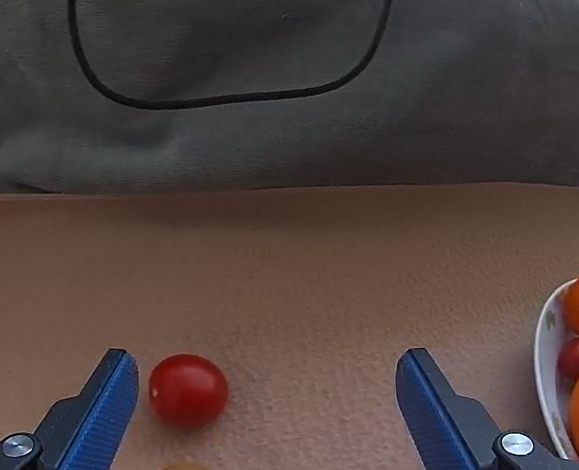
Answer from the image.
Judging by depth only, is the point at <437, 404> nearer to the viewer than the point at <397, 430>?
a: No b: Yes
b
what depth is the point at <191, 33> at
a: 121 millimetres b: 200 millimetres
b
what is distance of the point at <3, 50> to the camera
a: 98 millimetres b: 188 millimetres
b
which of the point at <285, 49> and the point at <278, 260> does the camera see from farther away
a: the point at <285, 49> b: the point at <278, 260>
b
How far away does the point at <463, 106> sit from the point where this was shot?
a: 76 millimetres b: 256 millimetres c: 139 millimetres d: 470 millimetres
b
